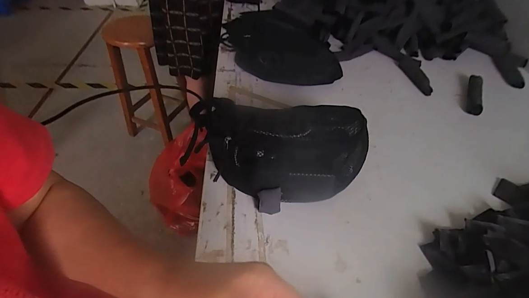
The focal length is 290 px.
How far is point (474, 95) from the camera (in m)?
0.672
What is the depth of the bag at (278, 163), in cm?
47.3
